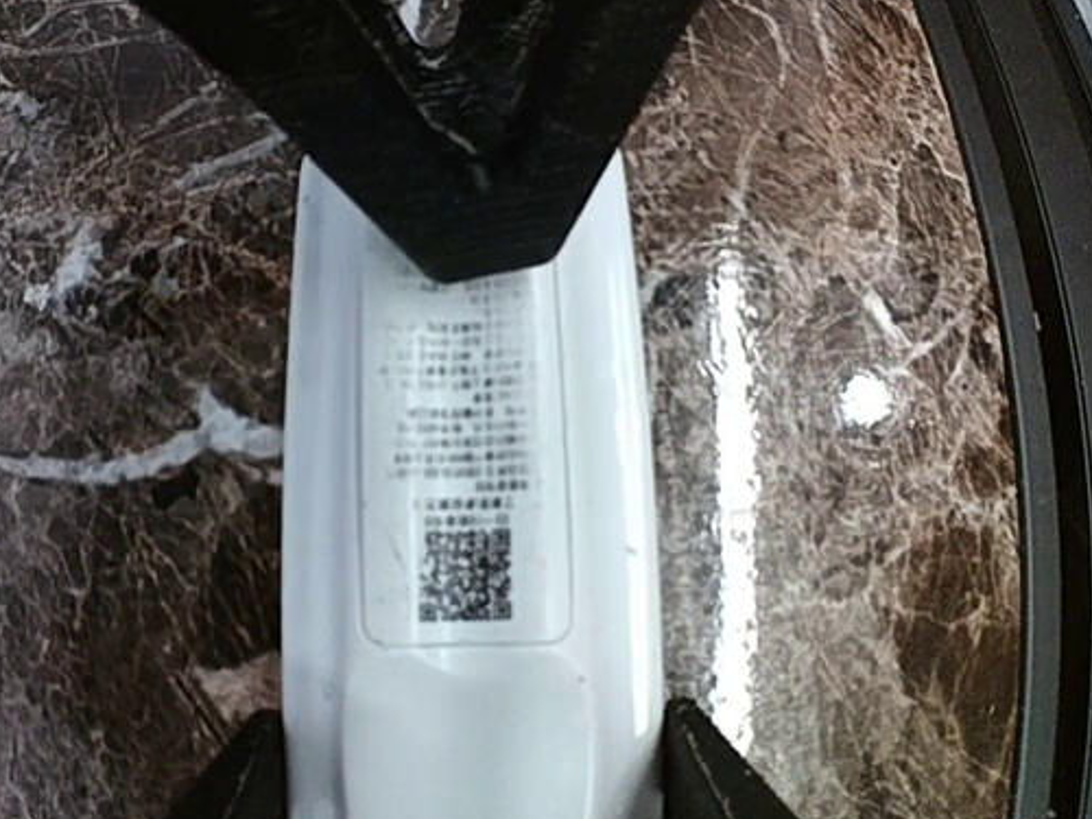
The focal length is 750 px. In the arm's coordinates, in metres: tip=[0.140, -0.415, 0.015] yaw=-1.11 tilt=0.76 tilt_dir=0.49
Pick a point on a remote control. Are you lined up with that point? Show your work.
Remote control: at (475, 540)
Going straight down, the gripper lands at: (475, 742)
Offset right in the picture: about 0.001 m
Offset up in the picture: about 0.026 m
Picture right, in the arm's axes = (cos(yaw), sin(yaw)) = (cos(-1.11), sin(-1.11)) = (0.445, -0.896)
Picture up, in the arm's axes = (-sin(yaw), cos(yaw)) = (0.896, 0.445)
Move = offset right * picture right + offset up * picture up = 0.001 * (0.445, -0.896) + 0.026 * (0.896, 0.445) = (0.024, 0.011) m
New position = tip + move = (0.140, -0.415) + (0.024, 0.011) = (0.164, -0.404) m
Length of the move = sqrt(0.024^2 + 0.011^2) = 0.026 m
Lined up (within 0.02 m)? 0.026 >= 0.02, so no
